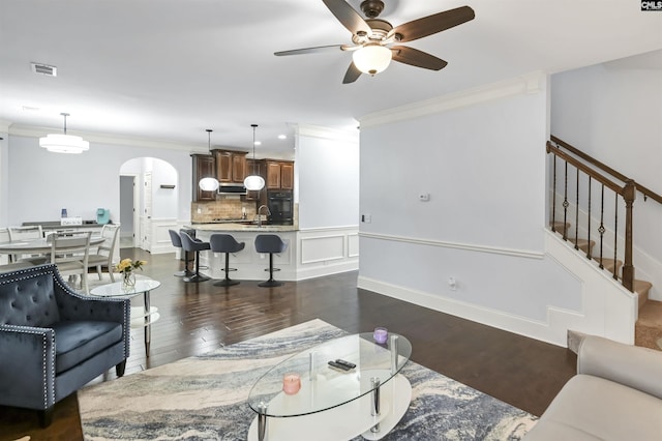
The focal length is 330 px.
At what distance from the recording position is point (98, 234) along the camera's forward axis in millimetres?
6105

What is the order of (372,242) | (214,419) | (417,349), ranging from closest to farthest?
(214,419)
(417,349)
(372,242)

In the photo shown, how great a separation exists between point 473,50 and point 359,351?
269 cm

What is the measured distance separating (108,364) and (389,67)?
11.7 ft

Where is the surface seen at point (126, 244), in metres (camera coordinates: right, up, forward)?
(-6.48, -0.77, 10.59)

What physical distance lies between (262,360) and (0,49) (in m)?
3.58

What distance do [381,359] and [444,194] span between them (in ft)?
8.60

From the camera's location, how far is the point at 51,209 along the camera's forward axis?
251 inches

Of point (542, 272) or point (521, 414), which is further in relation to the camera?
point (542, 272)

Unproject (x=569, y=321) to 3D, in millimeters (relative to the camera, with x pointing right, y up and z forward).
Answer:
(2348, -993, 3285)

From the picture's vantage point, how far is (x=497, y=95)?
12.2 feet

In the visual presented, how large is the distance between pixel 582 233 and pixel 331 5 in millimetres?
4077

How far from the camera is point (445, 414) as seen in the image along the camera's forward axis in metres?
2.24

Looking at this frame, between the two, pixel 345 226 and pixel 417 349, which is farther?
pixel 345 226

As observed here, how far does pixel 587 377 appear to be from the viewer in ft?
6.01

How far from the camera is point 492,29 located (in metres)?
2.54

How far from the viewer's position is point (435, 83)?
3.74 metres

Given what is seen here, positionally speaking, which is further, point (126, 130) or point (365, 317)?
point (126, 130)

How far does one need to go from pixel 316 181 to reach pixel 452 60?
134 inches

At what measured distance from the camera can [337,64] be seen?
323cm

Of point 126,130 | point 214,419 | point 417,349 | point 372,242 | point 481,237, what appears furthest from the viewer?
point 126,130

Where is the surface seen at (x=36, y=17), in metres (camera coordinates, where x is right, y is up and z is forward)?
(-2.13, 1.47, 2.41)

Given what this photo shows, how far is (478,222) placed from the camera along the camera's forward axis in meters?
3.98
